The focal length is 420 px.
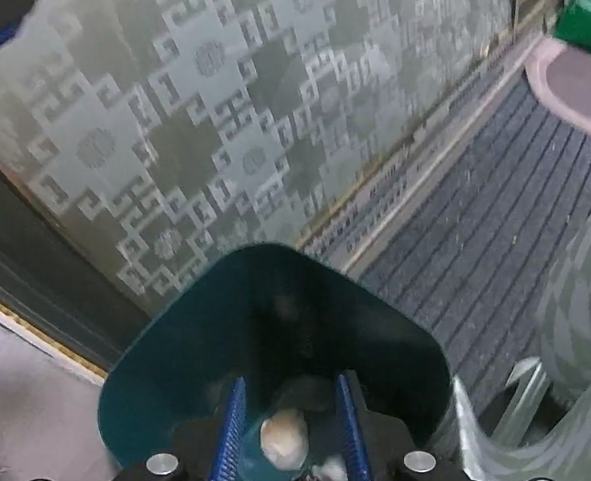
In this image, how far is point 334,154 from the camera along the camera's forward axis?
1.586 ft

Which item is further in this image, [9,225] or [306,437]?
[306,437]

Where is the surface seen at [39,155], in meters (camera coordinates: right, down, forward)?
(-0.165, -0.058, 0.231)

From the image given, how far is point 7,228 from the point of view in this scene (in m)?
0.226

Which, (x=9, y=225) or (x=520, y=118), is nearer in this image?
(x=9, y=225)

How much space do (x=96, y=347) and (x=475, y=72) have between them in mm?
734

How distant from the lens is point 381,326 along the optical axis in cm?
31.3

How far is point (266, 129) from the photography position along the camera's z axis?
0.380 meters

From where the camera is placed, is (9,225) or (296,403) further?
(296,403)

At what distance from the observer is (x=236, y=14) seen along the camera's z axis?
292 mm

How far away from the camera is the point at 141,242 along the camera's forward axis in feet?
1.087

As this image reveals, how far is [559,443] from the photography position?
190 mm

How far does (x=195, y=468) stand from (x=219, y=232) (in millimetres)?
332

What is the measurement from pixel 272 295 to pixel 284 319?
0.043 m

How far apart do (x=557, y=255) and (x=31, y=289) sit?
2.248 ft

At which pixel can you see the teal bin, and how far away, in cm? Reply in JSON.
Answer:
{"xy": [182, 332], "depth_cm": 34.5}

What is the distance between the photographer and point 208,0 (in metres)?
0.268

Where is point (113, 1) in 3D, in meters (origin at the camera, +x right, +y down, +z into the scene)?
(-0.114, -0.154, 0.217)
